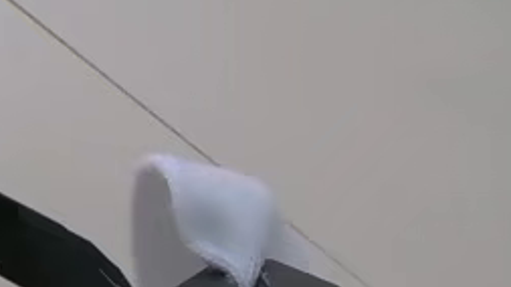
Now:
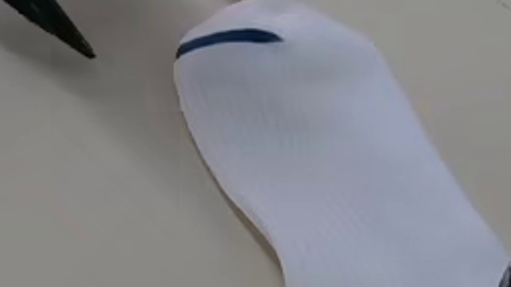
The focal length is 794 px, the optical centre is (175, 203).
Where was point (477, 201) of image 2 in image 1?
out of view
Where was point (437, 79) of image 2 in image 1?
out of view
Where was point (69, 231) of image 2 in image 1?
out of view
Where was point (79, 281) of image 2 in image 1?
out of view
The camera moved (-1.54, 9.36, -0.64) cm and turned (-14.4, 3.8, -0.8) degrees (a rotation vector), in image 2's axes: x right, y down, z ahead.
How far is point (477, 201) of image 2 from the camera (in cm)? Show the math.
In image 1: out of view, so can't triangulate
Depth by eye ≈ 26.4 cm
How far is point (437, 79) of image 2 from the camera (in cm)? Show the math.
In image 1: out of view, so can't triangulate
Depth by eye ≈ 29.8 cm
